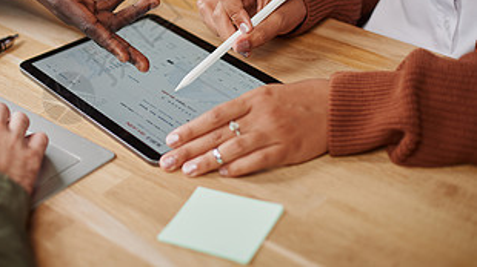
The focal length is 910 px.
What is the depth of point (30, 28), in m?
1.074
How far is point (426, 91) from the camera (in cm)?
87.2
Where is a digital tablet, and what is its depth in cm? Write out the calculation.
Position in the image: (137, 89)
Opposite edges: (20, 68), (276, 80)
Size in pixels = √((276 − 20)² + (80 − 68)²) = 256 px
Real size ≈ 26.9 cm
Distance = focal length × real size / size in pixels = 910 × 26.9 / 256 = 95.6 cm
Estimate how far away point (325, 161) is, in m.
0.878
